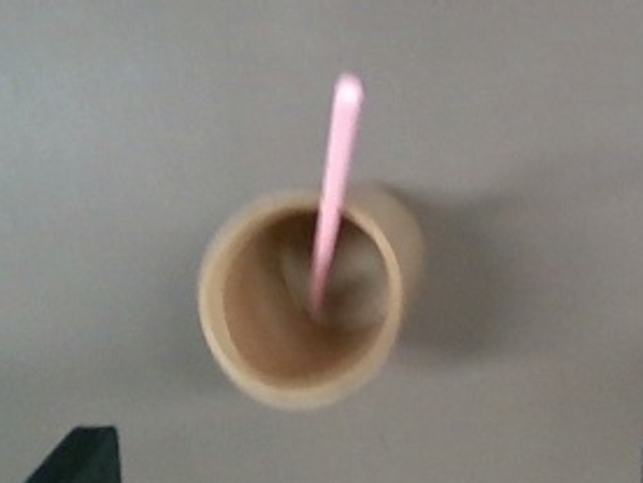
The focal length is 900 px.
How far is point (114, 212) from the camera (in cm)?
48.2
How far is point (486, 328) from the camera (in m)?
0.473
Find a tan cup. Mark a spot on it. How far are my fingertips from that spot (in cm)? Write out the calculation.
Where the fingertips would meet: pixel (390, 454), depth: about 16.4 cm
Tan cup: pixel (295, 361), depth: about 39.8 cm
Ahead = object depth - fingertip depth = 39.8 - 16.4 = 23.4 cm
Right of the fingertips: about -5.7 cm
Down from the fingertips: about 4.4 cm
Straight-line distance = sqrt(ahead^2 + right^2 + down^2) = sqrt(23.4^2 + (-5.7)^2 + 4.4^2) = 24.5 cm
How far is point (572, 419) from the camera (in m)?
0.471
